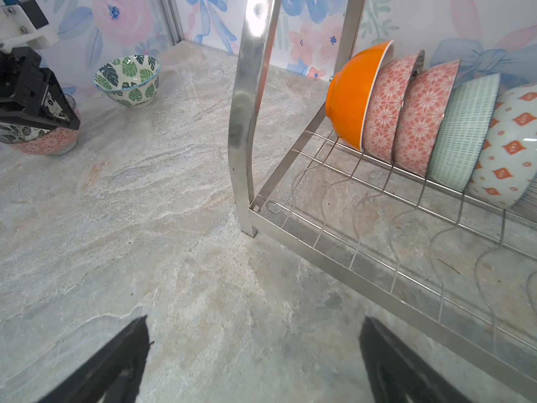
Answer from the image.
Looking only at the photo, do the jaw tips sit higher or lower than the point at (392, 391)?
Higher.

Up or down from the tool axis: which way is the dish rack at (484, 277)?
Down.

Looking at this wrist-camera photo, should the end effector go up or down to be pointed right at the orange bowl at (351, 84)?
Up.

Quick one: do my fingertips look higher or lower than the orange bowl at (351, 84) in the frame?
Lower.

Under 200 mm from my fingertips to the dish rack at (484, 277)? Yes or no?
No.

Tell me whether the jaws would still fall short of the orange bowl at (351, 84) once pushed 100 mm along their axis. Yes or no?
Yes.

